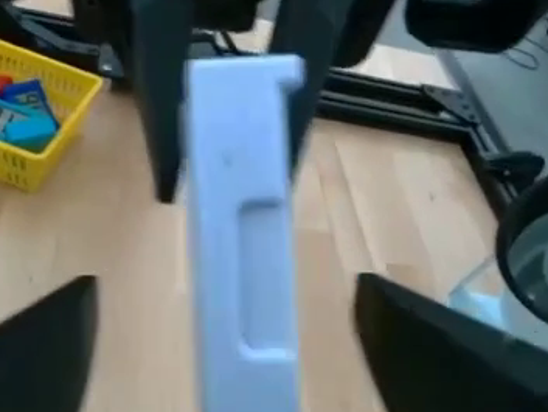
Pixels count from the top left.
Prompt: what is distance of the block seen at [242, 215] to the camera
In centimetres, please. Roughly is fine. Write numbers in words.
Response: Seven centimetres

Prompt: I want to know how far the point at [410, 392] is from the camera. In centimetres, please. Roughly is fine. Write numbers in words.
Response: Nine centimetres

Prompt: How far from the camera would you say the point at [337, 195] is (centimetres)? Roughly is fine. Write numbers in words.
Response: Fifty-one centimetres

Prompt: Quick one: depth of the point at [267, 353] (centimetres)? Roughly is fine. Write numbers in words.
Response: Seven centimetres

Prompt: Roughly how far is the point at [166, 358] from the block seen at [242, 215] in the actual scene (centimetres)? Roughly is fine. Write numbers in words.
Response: Twenty-nine centimetres

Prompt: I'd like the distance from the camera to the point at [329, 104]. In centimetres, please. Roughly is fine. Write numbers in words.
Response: Fifty-eight centimetres

